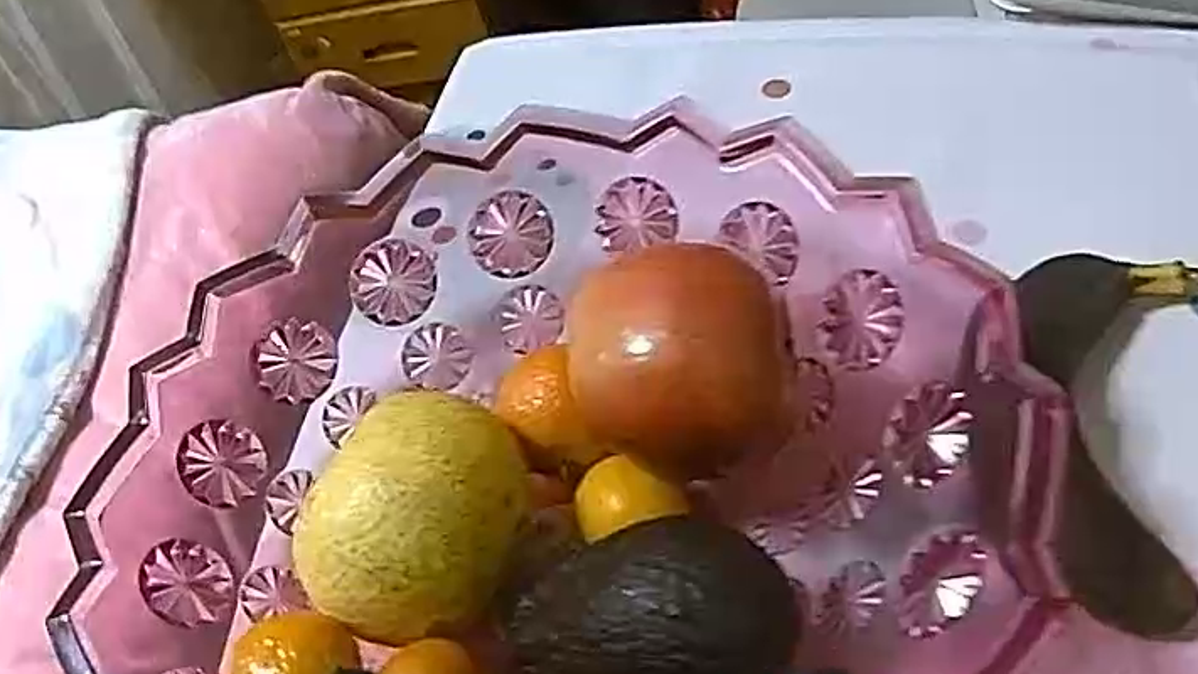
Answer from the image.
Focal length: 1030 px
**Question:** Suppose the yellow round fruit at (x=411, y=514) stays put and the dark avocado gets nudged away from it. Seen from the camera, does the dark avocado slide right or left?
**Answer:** right

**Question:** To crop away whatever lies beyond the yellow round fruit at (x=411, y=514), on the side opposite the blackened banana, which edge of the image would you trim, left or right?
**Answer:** left

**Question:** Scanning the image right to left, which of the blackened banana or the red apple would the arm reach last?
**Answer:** the red apple

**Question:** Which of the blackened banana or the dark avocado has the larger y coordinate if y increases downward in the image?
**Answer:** the dark avocado

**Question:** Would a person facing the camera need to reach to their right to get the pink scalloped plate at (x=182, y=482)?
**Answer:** yes

